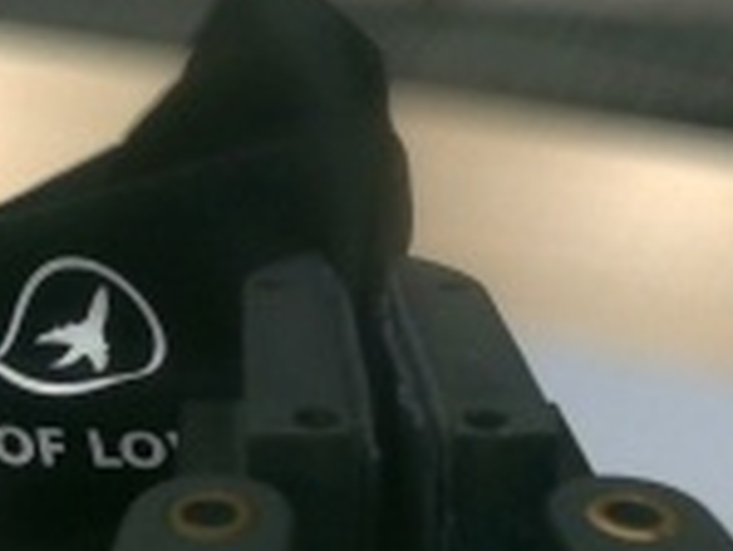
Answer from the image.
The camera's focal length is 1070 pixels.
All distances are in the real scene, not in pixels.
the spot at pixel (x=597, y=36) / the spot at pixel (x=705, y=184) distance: 1.18 m.
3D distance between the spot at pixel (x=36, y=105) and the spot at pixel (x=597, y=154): 0.18 m.
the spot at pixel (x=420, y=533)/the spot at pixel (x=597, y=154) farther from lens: The spot at pixel (x=597, y=154).
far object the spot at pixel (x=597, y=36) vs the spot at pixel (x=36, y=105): The spot at pixel (x=597, y=36).
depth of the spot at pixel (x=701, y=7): 1.48 m.
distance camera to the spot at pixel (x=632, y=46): 1.44 m.
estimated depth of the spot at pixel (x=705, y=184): 0.32 m.
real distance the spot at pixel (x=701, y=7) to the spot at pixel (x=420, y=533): 1.52 m.
